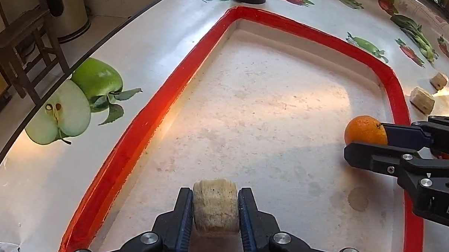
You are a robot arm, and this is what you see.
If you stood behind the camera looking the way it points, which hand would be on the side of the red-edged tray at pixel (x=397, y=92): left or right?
right

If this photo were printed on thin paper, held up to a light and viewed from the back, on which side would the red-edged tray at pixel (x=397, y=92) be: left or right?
left

